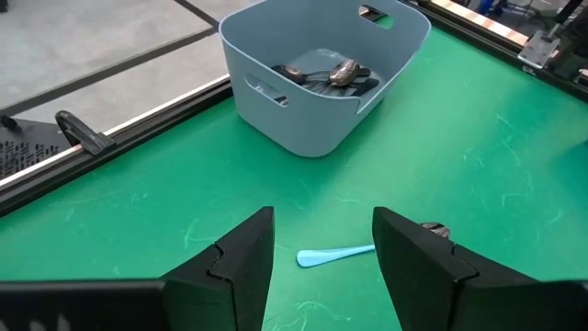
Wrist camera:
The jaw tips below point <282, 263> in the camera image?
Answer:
No.
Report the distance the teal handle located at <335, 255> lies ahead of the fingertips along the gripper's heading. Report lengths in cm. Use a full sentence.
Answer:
In the gripper's forward direction, the gap from the tips to the teal handle located at <335, 255> measures 16.1 centimetres.
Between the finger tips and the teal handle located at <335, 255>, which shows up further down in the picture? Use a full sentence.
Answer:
The teal handle located at <335, 255> is further down in the picture.
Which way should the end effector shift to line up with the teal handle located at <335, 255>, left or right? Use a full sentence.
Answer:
To reach the teal handle located at <335, 255>, the hand has to go right.
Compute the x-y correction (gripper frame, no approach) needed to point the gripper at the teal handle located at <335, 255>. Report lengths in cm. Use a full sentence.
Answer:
To center the teal handle located at <335, 255> on the tool axis, the gripper moves 2.9 centimetres right and 13.3 centimetres down.
